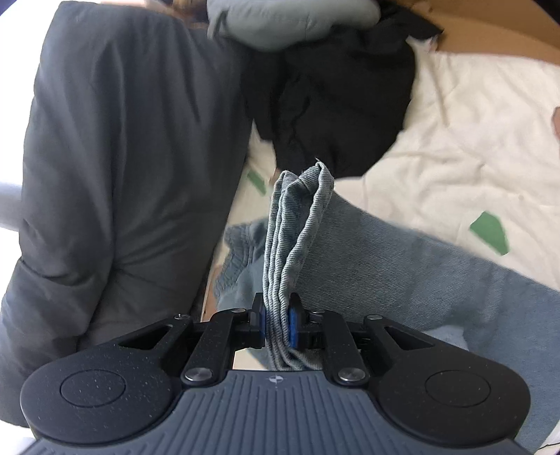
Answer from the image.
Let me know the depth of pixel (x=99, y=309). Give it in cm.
40.4 cm
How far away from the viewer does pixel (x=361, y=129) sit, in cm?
30.6 cm
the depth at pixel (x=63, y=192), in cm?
30.2 cm
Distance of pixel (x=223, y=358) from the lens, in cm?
6.5 cm
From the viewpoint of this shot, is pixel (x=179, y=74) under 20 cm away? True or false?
False
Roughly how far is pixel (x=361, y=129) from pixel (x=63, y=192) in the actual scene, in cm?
44.8 cm
